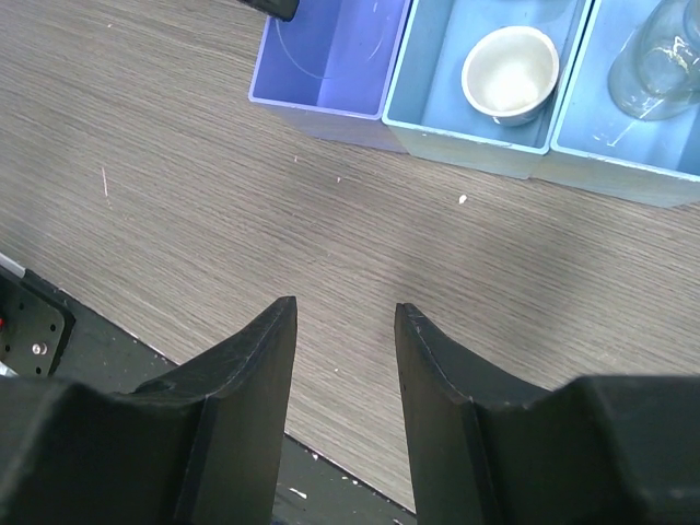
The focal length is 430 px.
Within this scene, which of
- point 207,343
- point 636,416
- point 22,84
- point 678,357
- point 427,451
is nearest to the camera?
point 636,416

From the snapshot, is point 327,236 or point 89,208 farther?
point 89,208

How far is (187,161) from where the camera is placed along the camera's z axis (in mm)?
317

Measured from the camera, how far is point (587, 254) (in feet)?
0.774

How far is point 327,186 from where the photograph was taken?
28.3cm

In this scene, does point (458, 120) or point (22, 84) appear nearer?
point (458, 120)

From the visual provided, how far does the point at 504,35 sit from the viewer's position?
20.9 cm

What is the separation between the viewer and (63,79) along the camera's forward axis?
35.6 cm

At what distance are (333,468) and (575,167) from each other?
231 millimetres

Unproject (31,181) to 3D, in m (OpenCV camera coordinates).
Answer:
(-0.279, -0.070, 0.368)

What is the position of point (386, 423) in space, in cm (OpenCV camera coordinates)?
(2.2, 10.3, 27.1)

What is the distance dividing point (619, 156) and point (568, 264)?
0.063 metres

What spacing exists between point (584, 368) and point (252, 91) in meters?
0.233

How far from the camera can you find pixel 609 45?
0.232 meters

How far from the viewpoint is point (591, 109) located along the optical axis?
0.768 ft

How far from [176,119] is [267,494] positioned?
293 millimetres

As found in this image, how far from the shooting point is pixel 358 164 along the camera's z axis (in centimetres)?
27.7

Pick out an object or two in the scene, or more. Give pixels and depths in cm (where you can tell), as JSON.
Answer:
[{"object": "box", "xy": [328, 109]}, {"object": "whitish dish", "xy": [511, 72], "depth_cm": 21.5}, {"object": "clear flask", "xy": [657, 67]}]
